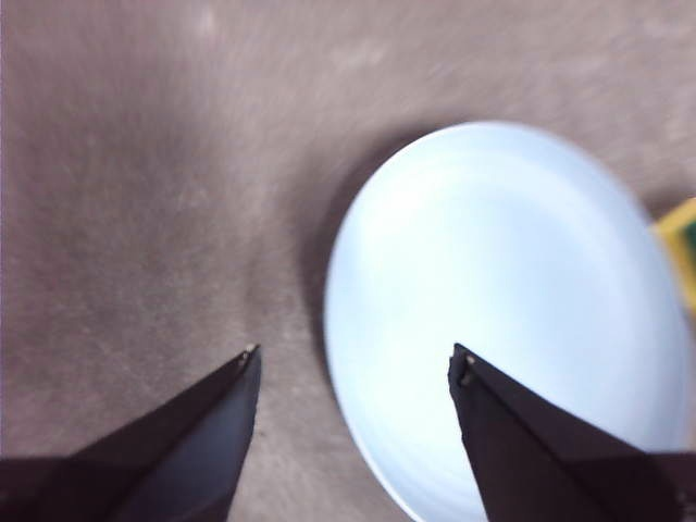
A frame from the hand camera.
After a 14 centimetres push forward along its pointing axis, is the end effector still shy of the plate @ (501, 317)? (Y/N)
N
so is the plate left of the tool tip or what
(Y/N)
N
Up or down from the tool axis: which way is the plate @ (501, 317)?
down
